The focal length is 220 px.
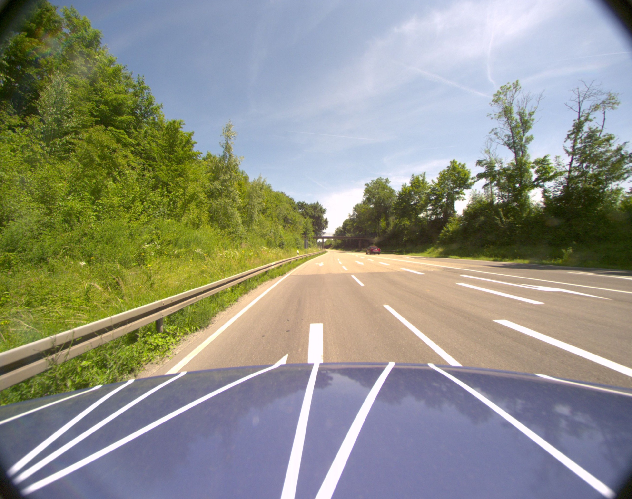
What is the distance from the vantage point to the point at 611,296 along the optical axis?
6.20 meters

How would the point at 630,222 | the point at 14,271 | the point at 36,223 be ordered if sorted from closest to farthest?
the point at 14,271 < the point at 36,223 < the point at 630,222

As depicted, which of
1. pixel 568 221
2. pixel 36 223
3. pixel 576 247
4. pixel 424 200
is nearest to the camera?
pixel 36 223

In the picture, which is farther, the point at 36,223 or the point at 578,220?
the point at 578,220

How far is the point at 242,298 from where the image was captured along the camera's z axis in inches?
291

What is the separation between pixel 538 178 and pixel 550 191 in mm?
1924

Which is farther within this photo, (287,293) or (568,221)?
(568,221)

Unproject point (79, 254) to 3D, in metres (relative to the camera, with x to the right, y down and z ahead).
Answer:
(-7.83, 0.08, 7.32)

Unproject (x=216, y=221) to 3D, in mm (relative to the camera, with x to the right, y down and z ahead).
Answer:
(-9562, -2935, 21135)

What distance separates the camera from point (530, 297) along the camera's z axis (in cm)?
653

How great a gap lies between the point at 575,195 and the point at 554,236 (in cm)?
340

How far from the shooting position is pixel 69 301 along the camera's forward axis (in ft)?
16.1

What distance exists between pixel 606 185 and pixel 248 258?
28.2 m

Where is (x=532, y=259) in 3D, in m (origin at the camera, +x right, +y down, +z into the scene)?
(18.32, 0.62, 18.92)

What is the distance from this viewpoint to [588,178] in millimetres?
16859

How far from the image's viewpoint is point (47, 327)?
4.24 metres

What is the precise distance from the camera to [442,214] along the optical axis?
119ft

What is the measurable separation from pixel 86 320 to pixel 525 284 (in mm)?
13302

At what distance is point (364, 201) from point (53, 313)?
64.8 meters

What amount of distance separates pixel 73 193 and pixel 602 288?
18.8 meters

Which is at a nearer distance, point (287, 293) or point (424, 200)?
point (287, 293)

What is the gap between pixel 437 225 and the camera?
124 feet

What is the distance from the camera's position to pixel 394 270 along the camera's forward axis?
14.3 metres
